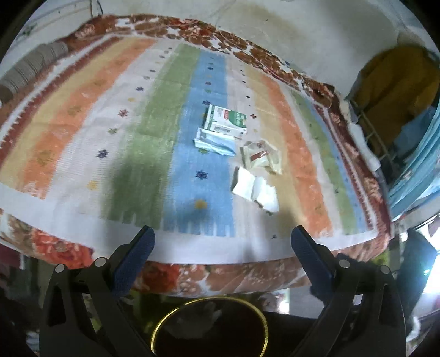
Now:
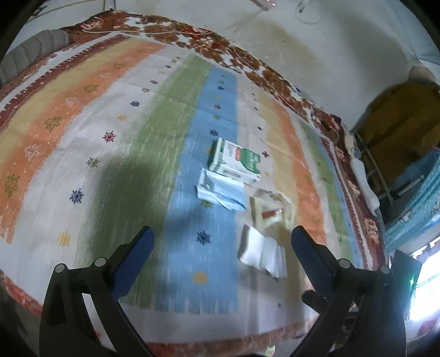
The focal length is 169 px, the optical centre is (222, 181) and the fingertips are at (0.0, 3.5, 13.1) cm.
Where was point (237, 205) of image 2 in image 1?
[228, 151]
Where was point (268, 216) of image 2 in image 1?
[255, 158]
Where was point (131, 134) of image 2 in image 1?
[141, 109]
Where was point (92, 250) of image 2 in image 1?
[115, 188]
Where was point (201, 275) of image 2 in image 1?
[201, 202]
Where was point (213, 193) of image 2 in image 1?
[207, 143]
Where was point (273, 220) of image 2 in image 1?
[260, 161]
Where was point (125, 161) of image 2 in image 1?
[138, 127]
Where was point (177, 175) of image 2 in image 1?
[178, 133]
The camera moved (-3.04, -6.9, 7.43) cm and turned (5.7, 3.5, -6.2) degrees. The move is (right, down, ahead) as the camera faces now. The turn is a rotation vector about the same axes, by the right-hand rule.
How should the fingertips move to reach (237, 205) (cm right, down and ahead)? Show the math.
Same point in image 1: (228, 151)
Lens distortion: small
With the camera's turn undone = (228, 151) rotated by (-5.7, -3.5, 6.2) degrees = (220, 168)
Disparity in y = 168 − 205 = -37 px
Pixels from centre = 168 − 181 = -13 px
Depth = (focal length × move down − pixels from centre × move ahead) ÷ disparity = (169 × (-6.9) − (-13) × 7.43) ÷ (-37) = (-1166.1 − (-96.59)) ÷ (-37) = -1069.51 ÷ (-37) = 28.9 cm
Right of the camera = (x − centre x) × depth ÷ focal length = (237 − 222) × 28.9 ÷ 169 = 2.6 cm
Down from the camera = (y − centre y) × depth ÷ focal length = (205 − 181) × 28.9 ÷ 169 = 4.1 cm
Offset = (right, down, depth) − fingertips = (2.6, 4.1, 28.9) − (0.0, 3.5, 13.1) = (2.6, 0.6, 15.8) cm
Between the fingers? no
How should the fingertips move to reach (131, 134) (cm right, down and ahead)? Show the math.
Same point in image 1: (141, 109)
Lens distortion: too large to triangulate
Estimated depth ≈ 25.8 cm
Right of the camera ≈ -15.9 cm
Down from the camera ≈ -8.2 cm
Offset = (right, down, depth) − fingertips = (-15.9, -8.2, 25.8) − (0.0, 3.5, 13.1) = (-15.9, -11.7, 12.7) cm
Between the fingers? no
